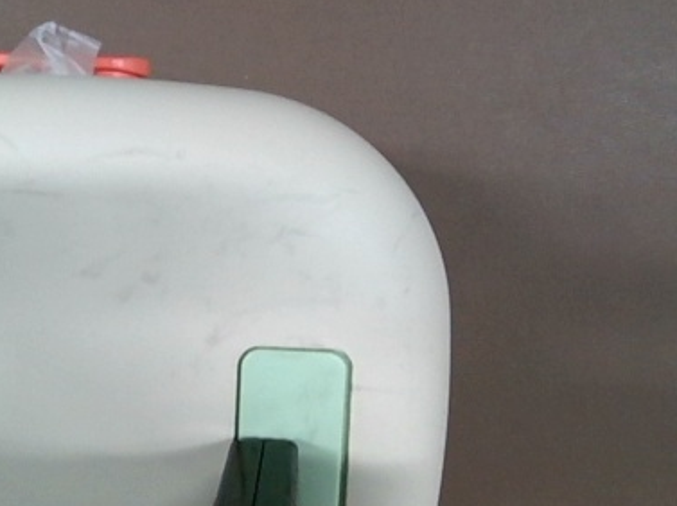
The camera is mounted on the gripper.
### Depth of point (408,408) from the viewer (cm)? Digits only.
16.1

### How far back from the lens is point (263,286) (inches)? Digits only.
6.0

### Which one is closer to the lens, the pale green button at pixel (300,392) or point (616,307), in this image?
pale green button at pixel (300,392)

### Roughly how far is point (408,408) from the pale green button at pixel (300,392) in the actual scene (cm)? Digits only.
2.5

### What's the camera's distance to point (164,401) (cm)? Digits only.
15.5

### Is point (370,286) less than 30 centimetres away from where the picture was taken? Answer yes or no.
yes

